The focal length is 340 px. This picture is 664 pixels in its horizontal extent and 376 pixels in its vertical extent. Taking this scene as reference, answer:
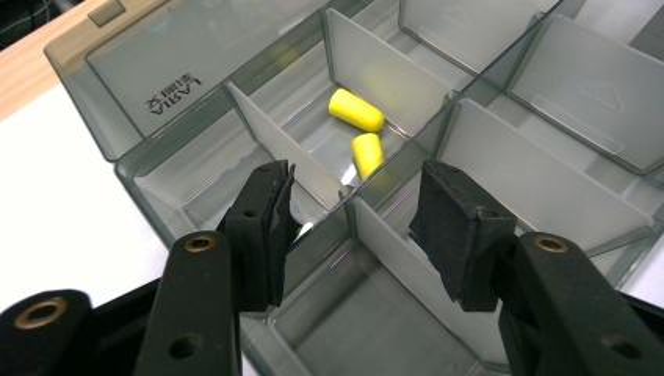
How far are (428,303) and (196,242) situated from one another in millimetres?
81

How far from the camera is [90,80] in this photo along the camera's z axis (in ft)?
0.572

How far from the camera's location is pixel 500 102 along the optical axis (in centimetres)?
15.5

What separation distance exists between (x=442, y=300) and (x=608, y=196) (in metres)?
0.053

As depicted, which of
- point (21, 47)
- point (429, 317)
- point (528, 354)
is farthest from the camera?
point (21, 47)

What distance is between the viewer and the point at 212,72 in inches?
7.07

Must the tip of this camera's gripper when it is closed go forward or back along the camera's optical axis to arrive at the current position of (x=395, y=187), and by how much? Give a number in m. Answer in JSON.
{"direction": "forward", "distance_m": 0.020}

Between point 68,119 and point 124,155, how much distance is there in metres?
0.103

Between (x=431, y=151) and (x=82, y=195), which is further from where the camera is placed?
(x=82, y=195)

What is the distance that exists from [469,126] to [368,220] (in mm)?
48

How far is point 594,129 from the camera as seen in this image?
136mm

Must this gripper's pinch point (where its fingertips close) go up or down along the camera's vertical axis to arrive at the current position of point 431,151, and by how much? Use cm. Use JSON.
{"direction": "up", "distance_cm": 2.2}

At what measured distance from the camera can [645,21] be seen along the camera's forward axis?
166 millimetres

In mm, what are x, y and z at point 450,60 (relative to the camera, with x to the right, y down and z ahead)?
(59, -63, 168)

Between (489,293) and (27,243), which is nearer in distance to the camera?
(489,293)

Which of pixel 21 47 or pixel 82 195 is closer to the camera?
pixel 82 195

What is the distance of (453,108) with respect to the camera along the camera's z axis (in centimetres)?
11.2

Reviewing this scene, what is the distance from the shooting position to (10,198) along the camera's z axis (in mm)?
164

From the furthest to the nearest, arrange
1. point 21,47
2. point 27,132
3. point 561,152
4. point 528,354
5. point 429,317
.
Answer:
point 21,47 > point 27,132 > point 561,152 > point 429,317 > point 528,354

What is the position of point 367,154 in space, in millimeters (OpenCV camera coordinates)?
(14, -14, 138)

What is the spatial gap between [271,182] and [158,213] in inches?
2.07

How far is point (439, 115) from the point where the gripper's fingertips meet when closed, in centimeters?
4.0

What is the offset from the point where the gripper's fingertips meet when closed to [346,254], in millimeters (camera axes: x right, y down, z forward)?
(-4, 19, 20)

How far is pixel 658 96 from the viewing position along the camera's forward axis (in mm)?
111

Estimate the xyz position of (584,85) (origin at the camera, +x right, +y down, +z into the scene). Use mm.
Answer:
(95, -38, 126)

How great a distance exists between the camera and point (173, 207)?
142 mm
